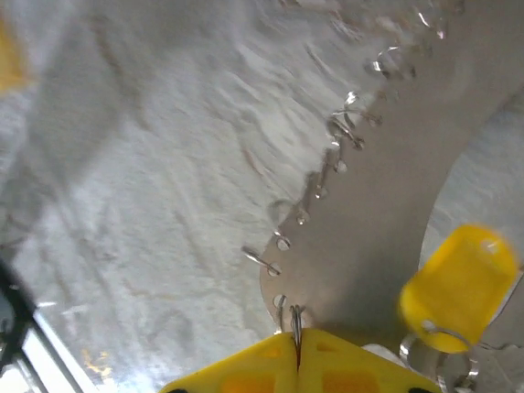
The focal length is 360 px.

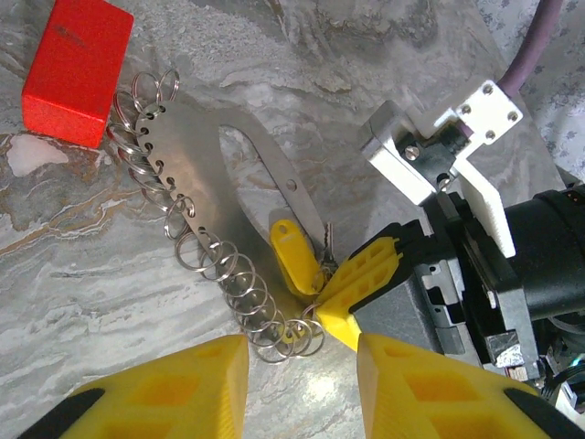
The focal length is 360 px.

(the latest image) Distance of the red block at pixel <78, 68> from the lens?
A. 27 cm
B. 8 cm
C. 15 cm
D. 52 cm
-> C. 15 cm
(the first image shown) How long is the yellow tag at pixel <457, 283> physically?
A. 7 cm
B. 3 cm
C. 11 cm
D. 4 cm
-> D. 4 cm
